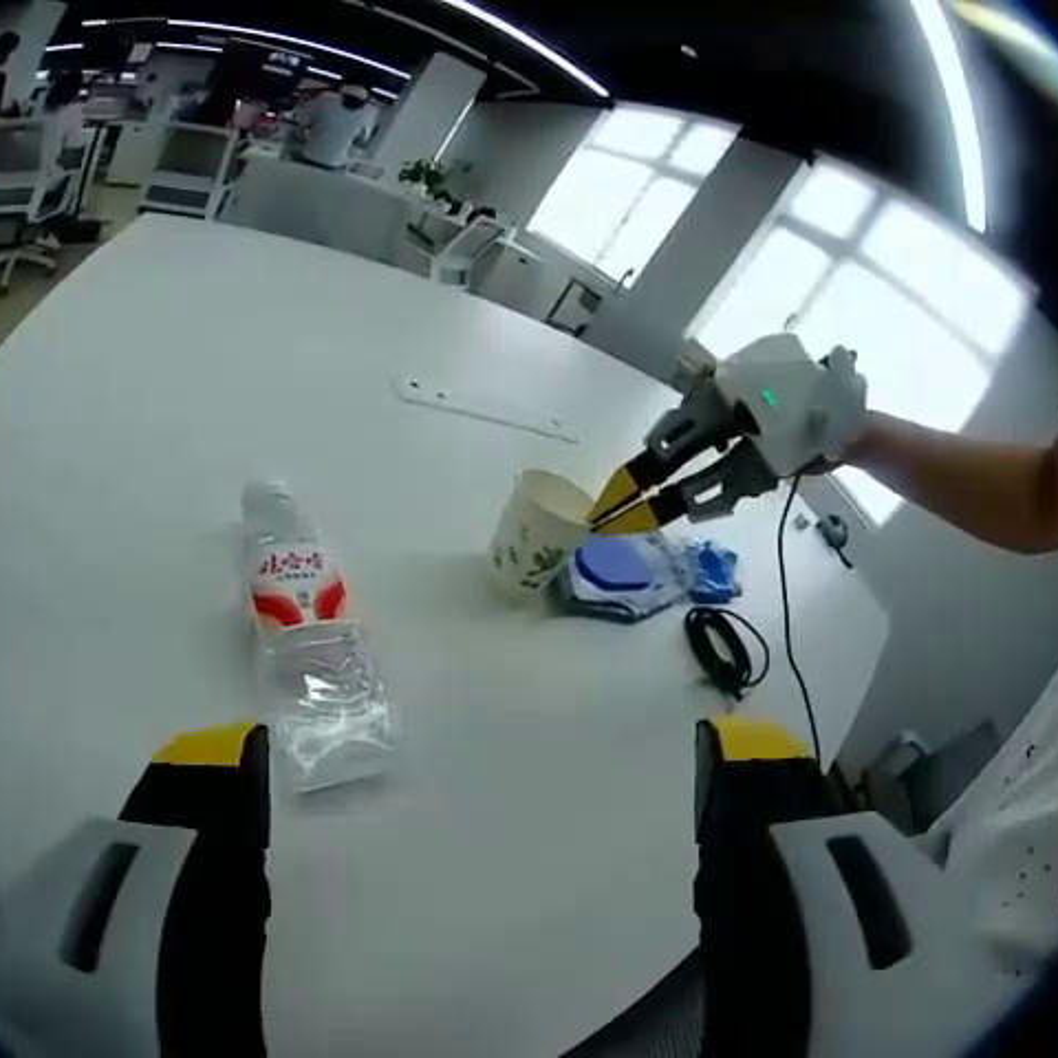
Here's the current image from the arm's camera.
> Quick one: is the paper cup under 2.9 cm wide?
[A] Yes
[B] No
[B]
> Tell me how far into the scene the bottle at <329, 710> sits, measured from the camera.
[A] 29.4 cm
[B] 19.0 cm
[B]
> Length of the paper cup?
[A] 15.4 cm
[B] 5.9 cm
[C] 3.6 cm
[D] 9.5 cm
[D]
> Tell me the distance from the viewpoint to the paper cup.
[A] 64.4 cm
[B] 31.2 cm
[B]
